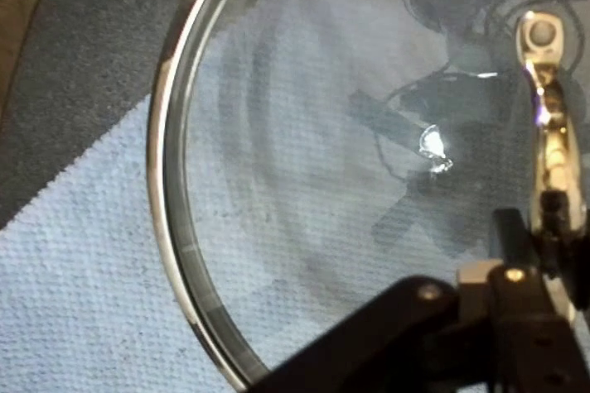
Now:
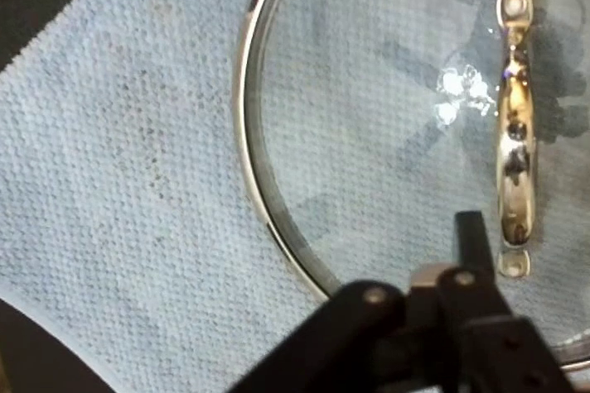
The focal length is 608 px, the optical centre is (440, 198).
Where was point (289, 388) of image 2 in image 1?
on the gripper
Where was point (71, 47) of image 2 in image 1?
[100, 178]
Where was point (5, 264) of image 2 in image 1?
[21, 389]
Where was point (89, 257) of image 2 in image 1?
[109, 373]
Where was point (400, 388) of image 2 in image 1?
on the gripper
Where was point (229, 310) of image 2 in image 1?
out of view
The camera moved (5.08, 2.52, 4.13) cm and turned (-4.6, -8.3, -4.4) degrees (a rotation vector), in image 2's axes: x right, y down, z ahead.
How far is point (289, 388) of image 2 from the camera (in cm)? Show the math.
In image 1: it moves with the camera, so can't triangulate
Depth by eye ≈ 9.4 cm
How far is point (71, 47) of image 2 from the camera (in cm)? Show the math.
In image 1: (100, 178)
Lens distortion: small
Without the rotation = (100, 178) rotated by (4.6, 8.3, 4.4) degrees = (210, 110)
Parallax in x = 210 − 71 = 139 px
Pixels from centre = 210 − 440 = -230 px
Depth = (focal length × move right − pixels from centre × move ahead) ÷ parallax = (608 × 5.08 − (-230) × 4.13) ÷ 139 = (3088.64 − (-949.9)) ÷ 139 = 4038.54 ÷ 139 = 29.1 cm
